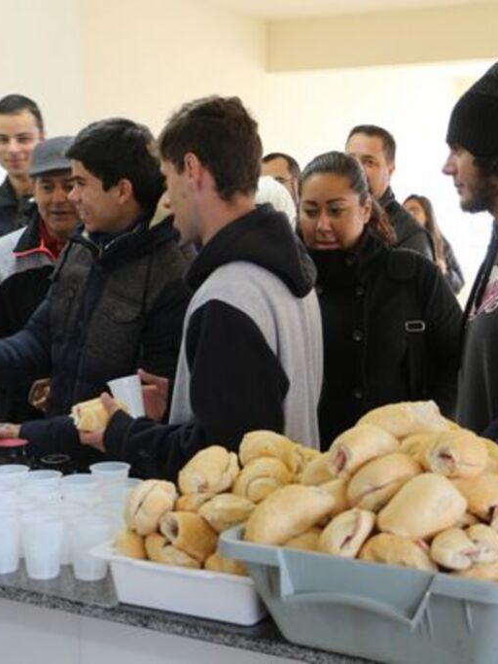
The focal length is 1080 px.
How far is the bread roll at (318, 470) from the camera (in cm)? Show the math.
Opposite edges: (299, 476), (334, 476)
Physical size ≈ 3.7 cm
Size in pixels = 334 - 299 = 35 px
Distance from the camera = focal length · physical size / size in pixels = 1080 · 3.7 / 35 = 114.2 cm
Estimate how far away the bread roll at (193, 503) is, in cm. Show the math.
Opposite edges: (177, 499), (214, 496)
Physical size ≈ 4.0 cm
Size in pixels = √((214 - 177)² + (499 - 496)²) = 37 px
Distance from the camera = focal length · physical size / size in pixels = 1080 · 4.0 / 37 = 116.8 cm
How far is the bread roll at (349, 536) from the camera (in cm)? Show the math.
Opposite edges: (362, 509), (331, 555)
Physical size ≈ 5.2 cm
Size in pixels = √((362 - 331)² + (555 - 509)²) = 55 px
Distance from the camera = focal length · physical size / size in pixels = 1080 · 5.2 / 55 = 102.1 cm
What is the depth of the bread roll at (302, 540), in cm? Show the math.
Opposite edges: (283, 545), (317, 545)
Physical size ≈ 3.3 cm
Size in pixels = 317 - 283 = 34 px
Distance from the camera = focal length · physical size / size in pixels = 1080 · 3.3 / 34 = 104.8 cm
